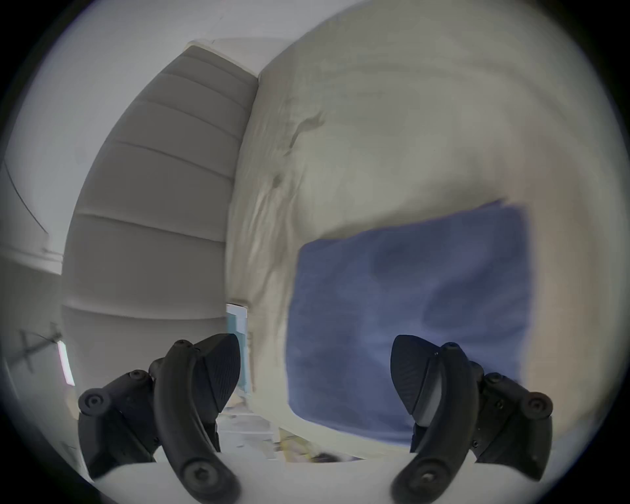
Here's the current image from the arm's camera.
The distance from the camera to the surface at column 251, row 100 is 0.502 metres.
The camera is separated from the folded shirt at column 408, row 306 by 0.142 metres.
Comparing the surface at column 281, row 242 with the surface at column 237, row 114, the object at greater depth is the surface at column 237, row 114.
